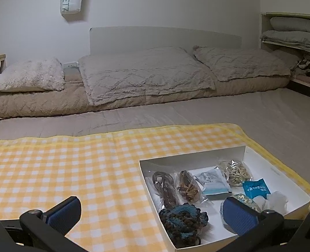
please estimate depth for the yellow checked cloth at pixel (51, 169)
About 53.3 cm from the camera.
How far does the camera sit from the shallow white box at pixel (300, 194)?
The camera is 37.0 cm from the shallow white box at pixel (300, 194).
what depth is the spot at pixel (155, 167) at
Roughly 50.9 cm from the viewpoint.
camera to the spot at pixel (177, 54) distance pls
Somewhere near 124.3 cm.
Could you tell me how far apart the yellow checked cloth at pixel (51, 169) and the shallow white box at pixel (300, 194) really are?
My estimate is 62.1 cm.
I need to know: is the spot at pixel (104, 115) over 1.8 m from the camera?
nope
